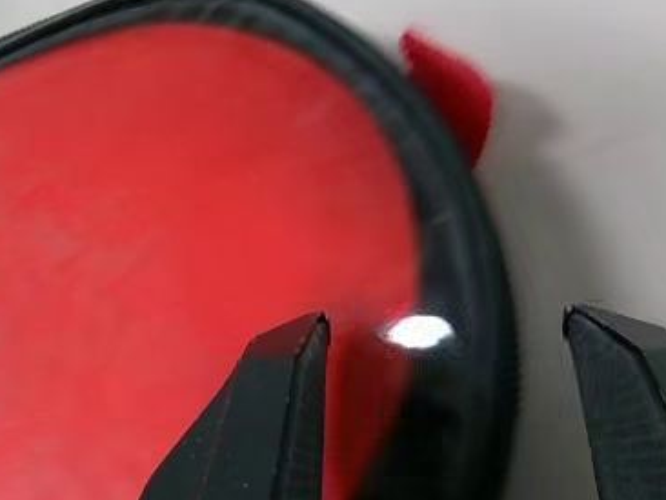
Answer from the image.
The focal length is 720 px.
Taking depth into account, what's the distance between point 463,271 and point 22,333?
8.0 centimeters.

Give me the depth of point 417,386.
9.8 centimeters.

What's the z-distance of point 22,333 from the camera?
13.0 centimeters.

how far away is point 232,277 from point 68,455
3.8 centimeters.

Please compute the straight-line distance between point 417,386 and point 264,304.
2.9 centimeters.

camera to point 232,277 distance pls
11.8 centimeters.

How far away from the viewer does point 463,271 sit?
10.3 centimeters.

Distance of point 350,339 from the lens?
10.4 centimeters.

